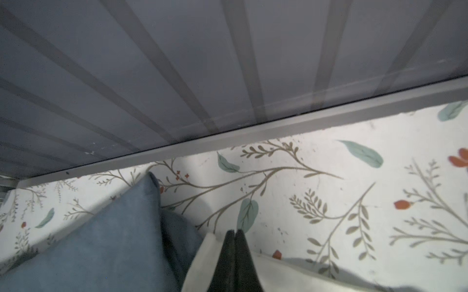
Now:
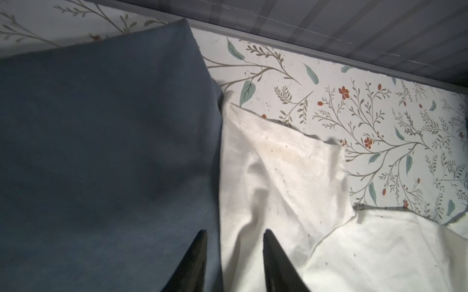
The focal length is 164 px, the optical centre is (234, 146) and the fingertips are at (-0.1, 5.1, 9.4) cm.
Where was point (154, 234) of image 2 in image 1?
out of view
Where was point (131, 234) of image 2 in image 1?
out of view
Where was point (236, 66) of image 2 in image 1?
[228, 183]
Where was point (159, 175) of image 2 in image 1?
out of view
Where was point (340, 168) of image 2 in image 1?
out of view
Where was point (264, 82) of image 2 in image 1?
[271, 194]
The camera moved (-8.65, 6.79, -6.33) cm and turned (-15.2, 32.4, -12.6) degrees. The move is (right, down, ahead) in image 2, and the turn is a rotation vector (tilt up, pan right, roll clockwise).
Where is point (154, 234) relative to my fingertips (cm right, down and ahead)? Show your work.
Same point in image 1: out of view, so can't triangulate
Depth by eye: about 11.6 cm
Right of the camera: about -5.6 cm
Down from the camera: about 5.9 cm
From the fingertips = (right, down, depth) - fingertips = (-5.6, 5.9, 11.6) - (-0.1, 5.1, 9.4) = (-5.5, 0.8, 2.2) cm
Would the fingertips close on that exact spot? no
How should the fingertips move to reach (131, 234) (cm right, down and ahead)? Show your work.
Same point in image 1: out of view, so can't triangulate
Depth by eye: about 11.2 cm
Right of the camera: about -7.1 cm
Down from the camera: about 5.7 cm
From the fingertips = (right, down, depth) - fingertips = (-7.1, 5.7, 11.2) - (-0.1, 5.1, 9.4) = (-7.0, 0.6, 1.8) cm
Would the fingertips close on that exact spot? no
